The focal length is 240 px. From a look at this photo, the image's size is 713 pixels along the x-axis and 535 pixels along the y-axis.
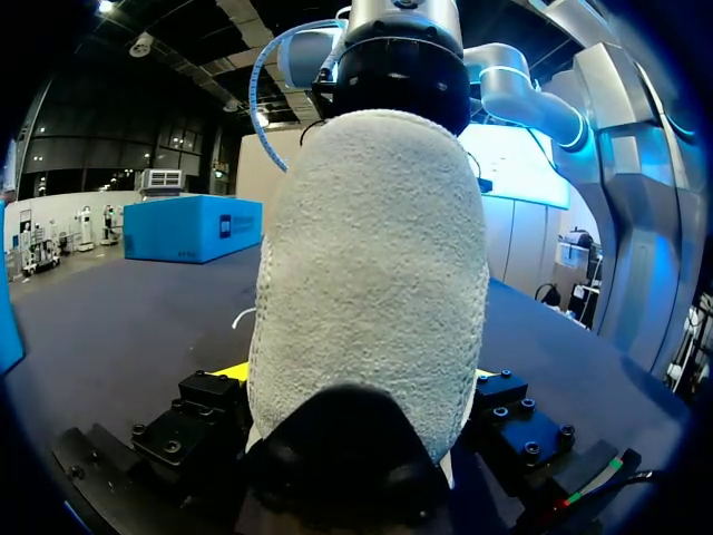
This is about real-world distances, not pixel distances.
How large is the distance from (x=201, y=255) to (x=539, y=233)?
2.82 meters

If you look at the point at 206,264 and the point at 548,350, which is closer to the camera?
the point at 548,350

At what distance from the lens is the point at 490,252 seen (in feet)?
7.01

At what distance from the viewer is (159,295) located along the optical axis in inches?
9.14

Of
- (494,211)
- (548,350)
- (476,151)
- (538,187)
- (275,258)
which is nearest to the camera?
(275,258)

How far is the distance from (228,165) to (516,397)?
683.0 centimetres

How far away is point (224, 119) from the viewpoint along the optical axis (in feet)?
15.36

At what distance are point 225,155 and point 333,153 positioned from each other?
6.84m

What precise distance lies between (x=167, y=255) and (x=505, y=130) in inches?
89.24

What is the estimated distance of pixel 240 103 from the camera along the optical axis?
4.33 metres

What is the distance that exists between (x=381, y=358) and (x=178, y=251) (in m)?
0.52

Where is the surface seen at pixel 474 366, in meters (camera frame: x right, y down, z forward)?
(0.031, 0.024, 0.053)

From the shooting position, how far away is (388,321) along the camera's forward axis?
0.05 m

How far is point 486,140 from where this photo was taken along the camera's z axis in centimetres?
153.5

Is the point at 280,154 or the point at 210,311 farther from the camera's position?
the point at 280,154

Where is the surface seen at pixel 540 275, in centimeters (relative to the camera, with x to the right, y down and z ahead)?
(209.4, 3.3, 204.7)

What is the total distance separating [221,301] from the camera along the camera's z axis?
0.815ft

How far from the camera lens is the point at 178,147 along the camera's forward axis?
3.96 m

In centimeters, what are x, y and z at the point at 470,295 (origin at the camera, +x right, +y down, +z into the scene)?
(2.8, 0.6, 5.3)

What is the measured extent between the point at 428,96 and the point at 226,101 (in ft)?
21.48

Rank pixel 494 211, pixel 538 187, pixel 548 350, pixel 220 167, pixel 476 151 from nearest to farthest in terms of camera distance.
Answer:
pixel 548 350 < pixel 538 187 < pixel 476 151 < pixel 494 211 < pixel 220 167

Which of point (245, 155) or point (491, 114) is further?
point (245, 155)

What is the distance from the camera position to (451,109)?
86 millimetres
